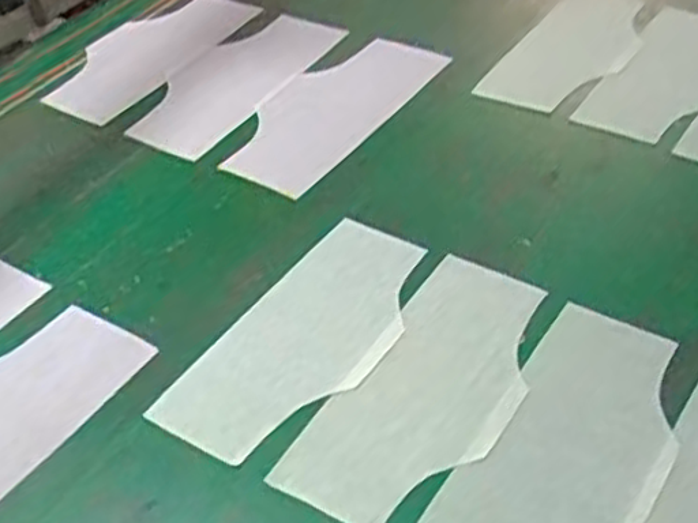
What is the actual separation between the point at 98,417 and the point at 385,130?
0.462 m

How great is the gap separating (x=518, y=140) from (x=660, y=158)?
15.3cm

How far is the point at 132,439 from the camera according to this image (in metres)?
0.735

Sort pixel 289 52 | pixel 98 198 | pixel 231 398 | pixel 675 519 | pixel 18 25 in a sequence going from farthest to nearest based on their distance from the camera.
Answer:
pixel 18 25, pixel 289 52, pixel 98 198, pixel 231 398, pixel 675 519

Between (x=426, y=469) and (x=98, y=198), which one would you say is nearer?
(x=426, y=469)

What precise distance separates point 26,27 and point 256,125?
48.5 centimetres

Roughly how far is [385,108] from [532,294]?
13.74 inches

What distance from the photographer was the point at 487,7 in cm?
131.1

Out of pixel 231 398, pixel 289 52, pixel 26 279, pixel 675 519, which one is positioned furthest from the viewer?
pixel 289 52

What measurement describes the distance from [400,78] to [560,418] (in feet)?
1.764

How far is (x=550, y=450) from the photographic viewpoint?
687 millimetres

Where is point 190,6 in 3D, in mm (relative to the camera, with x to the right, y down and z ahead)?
(-234, -377, 1344)

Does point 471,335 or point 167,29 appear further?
point 167,29

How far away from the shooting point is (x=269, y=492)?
0.682 m

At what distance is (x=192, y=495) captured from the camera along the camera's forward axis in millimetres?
680

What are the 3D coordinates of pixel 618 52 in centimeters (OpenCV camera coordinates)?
(33.4, -26.0, 112.0)

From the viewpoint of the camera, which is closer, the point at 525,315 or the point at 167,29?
the point at 525,315

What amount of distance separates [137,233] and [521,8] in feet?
2.131

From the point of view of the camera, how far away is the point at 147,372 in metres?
0.799

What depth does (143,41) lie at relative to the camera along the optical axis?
1255mm

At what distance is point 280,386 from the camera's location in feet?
2.512

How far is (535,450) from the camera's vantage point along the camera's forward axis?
0.688m

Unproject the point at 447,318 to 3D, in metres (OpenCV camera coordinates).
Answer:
(0.087, 0.050, 0.799)
